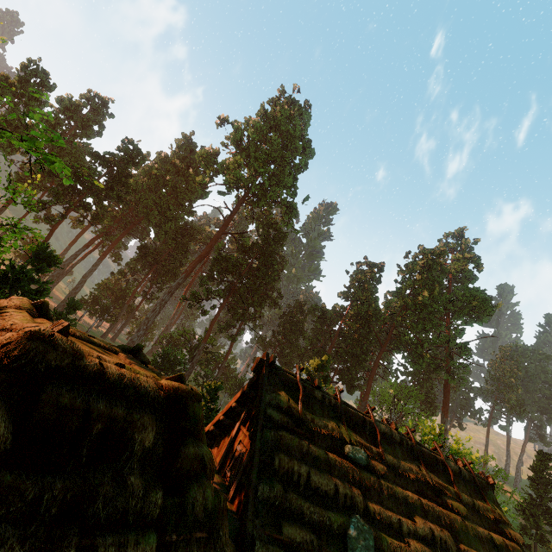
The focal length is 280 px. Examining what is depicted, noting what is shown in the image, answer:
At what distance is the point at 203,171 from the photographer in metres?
53.6

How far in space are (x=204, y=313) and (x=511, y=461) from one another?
9778 cm

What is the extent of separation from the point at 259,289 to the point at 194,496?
40.8 m

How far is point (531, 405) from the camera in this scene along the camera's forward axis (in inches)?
2601

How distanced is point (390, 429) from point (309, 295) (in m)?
62.5

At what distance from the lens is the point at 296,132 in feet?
147

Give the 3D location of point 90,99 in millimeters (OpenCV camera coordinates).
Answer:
(-29400, -27899, 43656)

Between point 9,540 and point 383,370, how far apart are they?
212 ft

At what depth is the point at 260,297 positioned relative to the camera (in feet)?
142

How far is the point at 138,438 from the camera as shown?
13.1 feet

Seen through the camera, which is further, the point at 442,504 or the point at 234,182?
the point at 234,182

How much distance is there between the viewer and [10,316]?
175 inches

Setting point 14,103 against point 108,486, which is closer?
point 108,486

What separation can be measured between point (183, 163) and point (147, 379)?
49.3 m

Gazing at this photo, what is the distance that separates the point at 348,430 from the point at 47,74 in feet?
172

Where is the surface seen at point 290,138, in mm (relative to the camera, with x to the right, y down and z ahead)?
(2469, -23863, 47875)

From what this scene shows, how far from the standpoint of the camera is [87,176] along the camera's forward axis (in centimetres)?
3212

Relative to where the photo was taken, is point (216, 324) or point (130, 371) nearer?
point (130, 371)

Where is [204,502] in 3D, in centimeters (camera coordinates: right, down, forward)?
(-117, 372, 454)

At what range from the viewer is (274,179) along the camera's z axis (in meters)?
43.5

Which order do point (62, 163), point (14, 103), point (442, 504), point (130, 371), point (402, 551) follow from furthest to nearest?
point (14, 103), point (62, 163), point (442, 504), point (402, 551), point (130, 371)

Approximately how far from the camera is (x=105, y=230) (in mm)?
44219

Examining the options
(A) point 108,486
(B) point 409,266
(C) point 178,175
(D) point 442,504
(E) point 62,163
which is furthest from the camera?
(B) point 409,266
